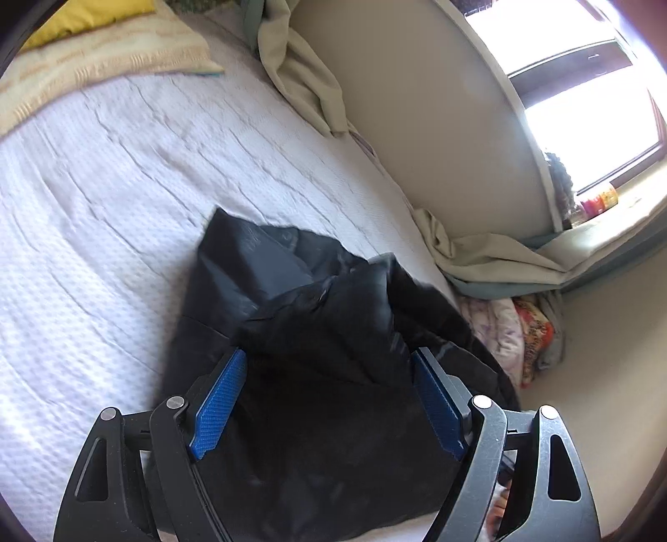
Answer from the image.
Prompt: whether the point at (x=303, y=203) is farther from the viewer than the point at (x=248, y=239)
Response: yes

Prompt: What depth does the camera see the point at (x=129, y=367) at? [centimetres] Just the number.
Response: 13.5

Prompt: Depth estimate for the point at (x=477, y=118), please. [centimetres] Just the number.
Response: 56.1

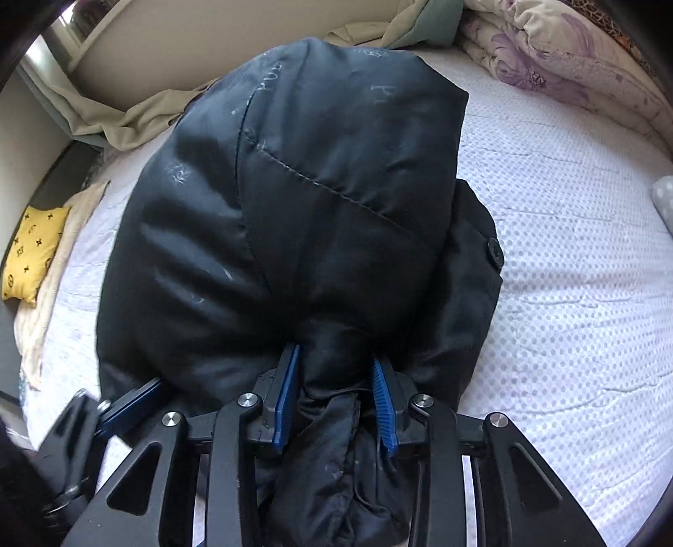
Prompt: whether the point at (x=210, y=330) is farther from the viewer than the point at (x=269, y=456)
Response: yes

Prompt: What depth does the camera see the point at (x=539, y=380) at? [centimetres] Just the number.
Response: 11.3

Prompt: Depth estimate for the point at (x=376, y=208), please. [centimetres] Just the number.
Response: 9.1

